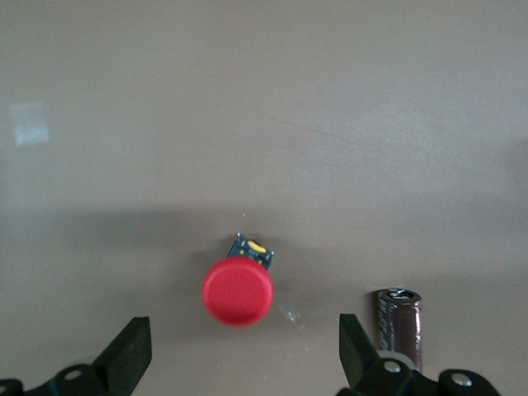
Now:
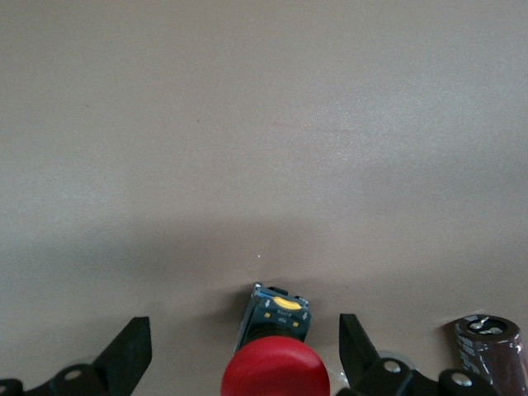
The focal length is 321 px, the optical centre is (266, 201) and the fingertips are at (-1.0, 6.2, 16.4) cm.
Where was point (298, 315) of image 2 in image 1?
[262, 256]
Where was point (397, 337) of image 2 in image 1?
[336, 294]
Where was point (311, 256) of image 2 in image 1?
[282, 222]
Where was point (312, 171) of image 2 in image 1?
[295, 158]
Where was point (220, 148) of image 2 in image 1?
[229, 129]
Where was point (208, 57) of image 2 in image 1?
[232, 57]
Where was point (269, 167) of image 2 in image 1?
[263, 149]
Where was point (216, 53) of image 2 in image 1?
[239, 55]
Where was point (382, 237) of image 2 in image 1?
[338, 218]
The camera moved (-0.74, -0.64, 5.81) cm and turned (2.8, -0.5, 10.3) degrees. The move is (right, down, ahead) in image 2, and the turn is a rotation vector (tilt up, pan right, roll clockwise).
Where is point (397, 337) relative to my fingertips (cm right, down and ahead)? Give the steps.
In image 1: (336, 294)
Lens distortion: small
Without the rotation = (336, 294) rotated by (-2.8, 0.5, -10.3) degrees = (357, 297)
Shift in x = 357 − 397 = -40 px
Pixels from centre = 357 − 266 = 91 px
Depth = (focal length × move right − pixels from centre × move ahead) ÷ shift = (321 × (-0.74) − 91 × 5.81) ÷ (-40) = (-237.54 − 528.71) ÷ (-40) = -766.25 ÷ (-40) = 19.2 cm
Right of the camera = (x − centre x) × depth ÷ focal length = (397 − 266) × 19.2 ÷ 321 = 7.8 cm
Down from the camera = (y − centre y) × depth ÷ focal length = (337 − 201) × 19.2 ÷ 321 = 8.1 cm
Offset = (right, down, depth) − fingertips = (7.8, 8.1, 19.2) − (-1.0, 6.2, 16.4) = (8.8, 1.9, 2.8) cm
Between the fingers? no
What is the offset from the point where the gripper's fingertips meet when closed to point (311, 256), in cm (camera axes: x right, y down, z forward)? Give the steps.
In image 1: (282, 222)
Lens distortion: small
Without the rotation = (282, 222) rotated by (-2.8, 0.5, -10.3) degrees = (290, 234)
Shift in y = 234 − 256 = -22 px
Pixels from centre = 234 − 201 = 33 px
Depth = (focal length × move down − pixels from centre × move ahead) ÷ shift = (321 × (-0.64) − 33 × 5.81) ÷ (-22) = (-205.44 − 191.73) ÷ (-22) = -397.17 ÷ (-22) = 18.1 cm
Right of the camera = (x − centre x) × depth ÷ focal length = (311 − 266) × 18.1 ÷ 321 = 2.5 cm
Down from the camera = (y − centre y) × depth ÷ focal length = (256 − 201) × 18.1 ÷ 321 = 3.1 cm
Offset = (right, down, depth) − fingertips = (2.5, 3.1, 18.1) − (-1.0, 6.2, 16.4) = (3.5, -3.1, 1.7) cm
Between the fingers? no
